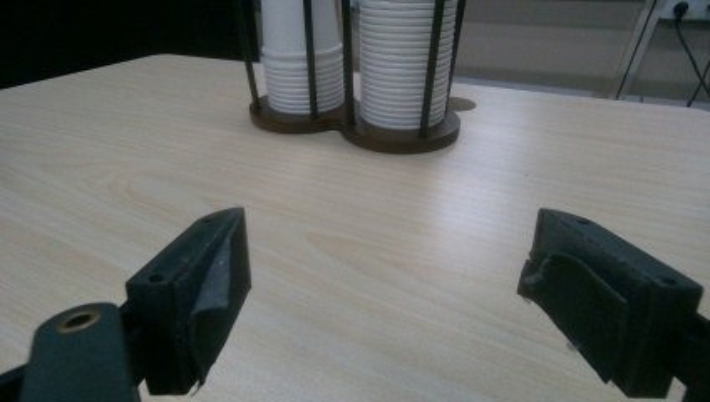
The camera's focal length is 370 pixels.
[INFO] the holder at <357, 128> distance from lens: 30.9 cm.
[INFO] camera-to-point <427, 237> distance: 20.5 cm.
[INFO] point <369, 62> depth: 28.6 cm.
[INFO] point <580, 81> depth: 145.8 cm.
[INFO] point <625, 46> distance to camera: 133.1 cm.
